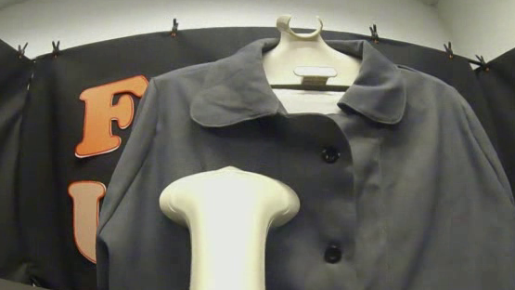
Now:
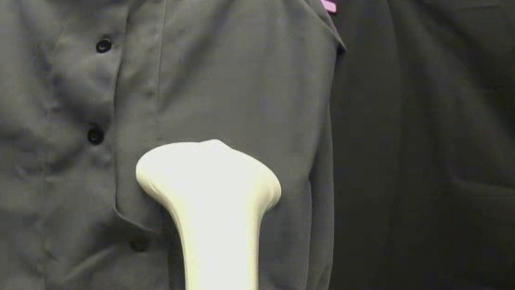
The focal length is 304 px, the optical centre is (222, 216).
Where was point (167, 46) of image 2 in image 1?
[399, 246]
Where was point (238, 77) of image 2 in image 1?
[453, 276]
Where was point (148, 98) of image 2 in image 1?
out of view
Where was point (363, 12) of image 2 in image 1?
hidden
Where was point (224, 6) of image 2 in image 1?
[437, 191]
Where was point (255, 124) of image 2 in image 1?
out of view
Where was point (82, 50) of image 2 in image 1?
[316, 248]
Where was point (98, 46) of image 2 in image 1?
[335, 245]
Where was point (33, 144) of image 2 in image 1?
out of view
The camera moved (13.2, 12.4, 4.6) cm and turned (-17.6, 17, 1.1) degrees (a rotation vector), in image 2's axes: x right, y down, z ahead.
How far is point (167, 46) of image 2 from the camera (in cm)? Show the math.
In image 1: (399, 246)
Lens distortion: too large to triangulate
Estimated depth ≈ 23.2 cm
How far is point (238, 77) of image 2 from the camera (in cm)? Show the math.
In image 1: (453, 276)
Lens distortion: too large to triangulate
Estimated depth ≈ 24.6 cm
